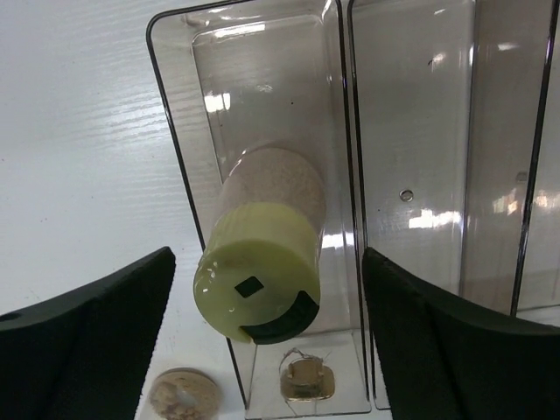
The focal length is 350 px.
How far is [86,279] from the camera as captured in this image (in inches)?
9.93

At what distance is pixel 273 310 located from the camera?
126mm

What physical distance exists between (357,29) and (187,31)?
0.093 meters

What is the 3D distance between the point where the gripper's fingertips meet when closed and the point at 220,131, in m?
0.094

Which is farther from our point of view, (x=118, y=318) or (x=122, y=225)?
(x=122, y=225)

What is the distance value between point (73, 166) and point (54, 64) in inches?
2.38

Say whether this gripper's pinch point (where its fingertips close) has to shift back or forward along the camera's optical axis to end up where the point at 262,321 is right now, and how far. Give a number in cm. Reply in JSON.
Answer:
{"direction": "back", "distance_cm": 2.1}

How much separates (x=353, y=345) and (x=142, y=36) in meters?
0.252

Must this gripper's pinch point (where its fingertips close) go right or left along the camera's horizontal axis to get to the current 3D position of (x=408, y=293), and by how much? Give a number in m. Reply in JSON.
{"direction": "right", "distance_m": 0.041}

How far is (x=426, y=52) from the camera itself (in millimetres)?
190

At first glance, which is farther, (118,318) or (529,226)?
(529,226)

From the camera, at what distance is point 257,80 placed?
19.7 centimetres

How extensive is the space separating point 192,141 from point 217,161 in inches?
0.77

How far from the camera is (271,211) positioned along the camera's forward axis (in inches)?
5.30

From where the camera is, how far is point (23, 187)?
224 millimetres

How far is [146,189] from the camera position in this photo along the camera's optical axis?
224 millimetres

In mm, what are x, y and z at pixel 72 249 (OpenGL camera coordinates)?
(-148, -26, -242)

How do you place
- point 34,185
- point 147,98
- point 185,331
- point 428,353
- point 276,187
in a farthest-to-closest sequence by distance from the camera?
point 185,331, point 34,185, point 147,98, point 276,187, point 428,353

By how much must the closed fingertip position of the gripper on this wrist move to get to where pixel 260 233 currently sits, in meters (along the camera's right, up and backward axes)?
(-0.001, 0.010, 0.030)

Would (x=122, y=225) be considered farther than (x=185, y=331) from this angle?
No

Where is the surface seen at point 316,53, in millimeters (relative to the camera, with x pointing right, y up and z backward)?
(20, 89, -191)

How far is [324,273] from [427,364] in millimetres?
167

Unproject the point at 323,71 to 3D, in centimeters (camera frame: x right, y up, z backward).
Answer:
(2.5, 8.1, -19.5)

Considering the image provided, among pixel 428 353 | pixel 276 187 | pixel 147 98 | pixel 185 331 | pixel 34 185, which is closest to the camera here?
pixel 428 353

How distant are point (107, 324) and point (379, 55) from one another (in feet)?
0.608

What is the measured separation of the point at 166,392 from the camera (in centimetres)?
28.7

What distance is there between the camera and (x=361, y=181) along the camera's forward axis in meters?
0.220
